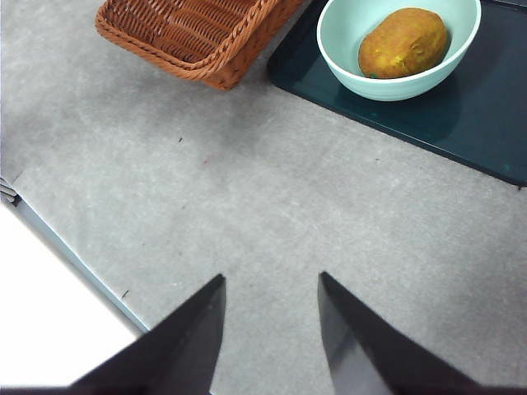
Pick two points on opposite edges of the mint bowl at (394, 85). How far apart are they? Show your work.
Physical size ≈ 10.4 cm
Edge pixels: (319, 50), (467, 50)
Apparent size = 467 - 319 = 148 px
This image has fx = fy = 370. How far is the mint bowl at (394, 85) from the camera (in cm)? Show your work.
Distance = focal length * physical size / apparent size = 370 * 10.4 / 148 = 26.0 cm
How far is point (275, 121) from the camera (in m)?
0.356
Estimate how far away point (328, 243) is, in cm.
29.5
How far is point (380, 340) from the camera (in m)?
0.080
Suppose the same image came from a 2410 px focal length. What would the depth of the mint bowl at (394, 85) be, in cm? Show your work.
Distance = focal length * physical size / apparent size = 2410 * 10.4 / 148 = 169.4 cm
